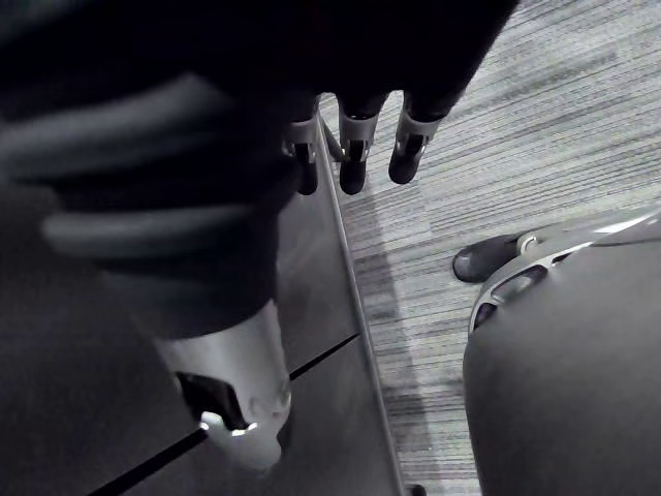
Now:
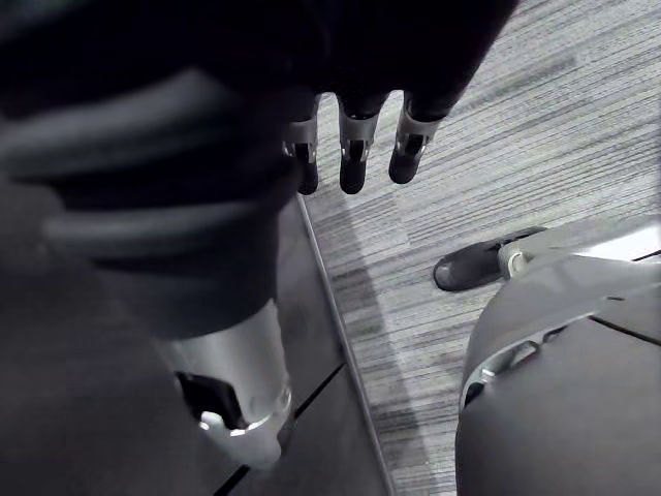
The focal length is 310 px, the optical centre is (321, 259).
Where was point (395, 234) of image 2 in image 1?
[417, 221]
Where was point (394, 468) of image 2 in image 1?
[397, 450]
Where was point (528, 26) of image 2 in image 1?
[569, 19]
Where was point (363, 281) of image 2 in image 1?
[381, 267]
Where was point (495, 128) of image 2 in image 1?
[528, 121]
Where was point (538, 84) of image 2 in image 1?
[576, 78]
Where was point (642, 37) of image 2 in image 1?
out of view
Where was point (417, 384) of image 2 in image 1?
[427, 372]
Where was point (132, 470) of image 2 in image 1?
hidden
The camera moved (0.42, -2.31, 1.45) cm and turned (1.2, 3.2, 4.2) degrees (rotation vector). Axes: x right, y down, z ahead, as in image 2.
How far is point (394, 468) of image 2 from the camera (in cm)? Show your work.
Same point in image 1: (397, 450)
Lens distortion: small
With the camera's turn undone = (397, 450) rotated by (-1.2, -3.2, -4.2) degrees = (394, 451)
Shift in y = 451 - 468 = -17 px
Pixels from centre = 451 - 259 = 192 px
Depth = (focal length * move down - pixels from centre * move ahead) / shift = (310 * (-2.31) - 192 * 1.45) / (-17) = (-716.1 - 278.4) / (-17) = -994.5 / (-17) = 58.5 cm
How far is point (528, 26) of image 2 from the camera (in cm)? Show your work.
Same point in image 1: (569, 19)
Lens distortion: too large to triangulate
Estimated depth ~ 54.3 cm
